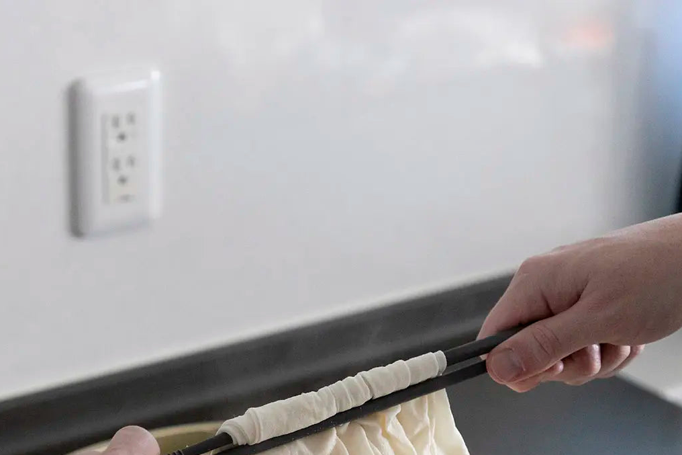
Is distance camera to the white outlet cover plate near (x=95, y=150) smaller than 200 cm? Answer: yep
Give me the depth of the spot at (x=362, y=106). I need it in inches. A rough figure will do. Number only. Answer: 53
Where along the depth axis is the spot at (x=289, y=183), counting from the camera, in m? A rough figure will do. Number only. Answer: 1.34
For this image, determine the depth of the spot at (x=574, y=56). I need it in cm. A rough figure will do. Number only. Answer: 149
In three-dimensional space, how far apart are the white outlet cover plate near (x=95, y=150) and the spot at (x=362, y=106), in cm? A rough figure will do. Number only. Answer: 26
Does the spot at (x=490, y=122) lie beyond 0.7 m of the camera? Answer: yep
